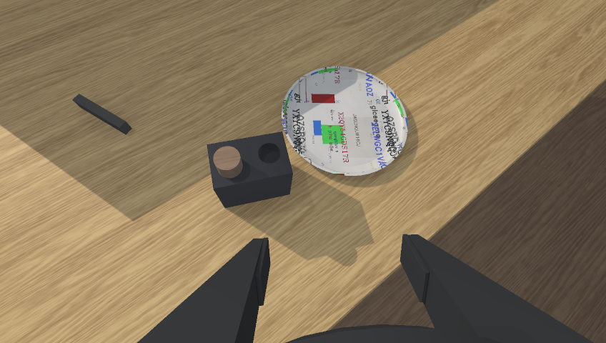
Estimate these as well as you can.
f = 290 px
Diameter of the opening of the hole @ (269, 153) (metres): 0.021
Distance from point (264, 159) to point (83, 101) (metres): 0.222
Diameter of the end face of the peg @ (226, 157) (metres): 0.022
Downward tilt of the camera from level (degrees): 67
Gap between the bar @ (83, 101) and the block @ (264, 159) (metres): 0.113
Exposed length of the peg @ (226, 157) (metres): 0.018
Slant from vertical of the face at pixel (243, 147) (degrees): 90
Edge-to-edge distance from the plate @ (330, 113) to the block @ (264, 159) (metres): 0.016
